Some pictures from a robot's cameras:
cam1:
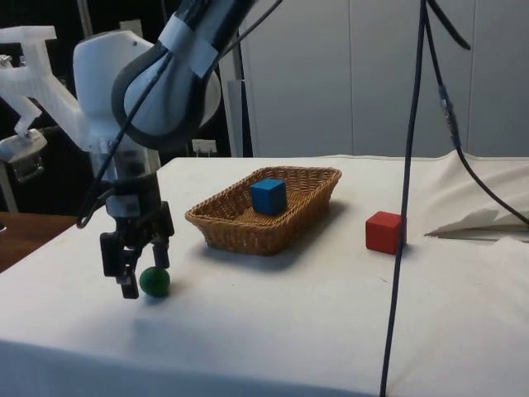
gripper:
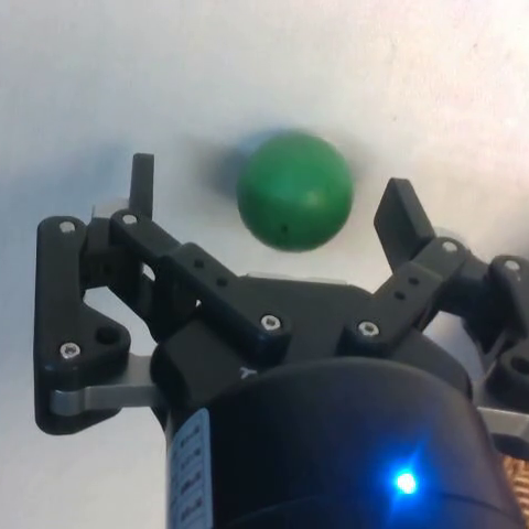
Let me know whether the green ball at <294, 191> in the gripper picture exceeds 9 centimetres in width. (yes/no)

No

